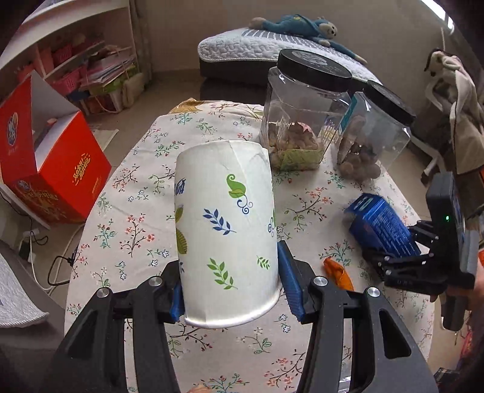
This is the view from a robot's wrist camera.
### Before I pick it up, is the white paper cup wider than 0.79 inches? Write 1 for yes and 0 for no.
1

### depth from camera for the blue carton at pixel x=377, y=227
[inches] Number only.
7.1

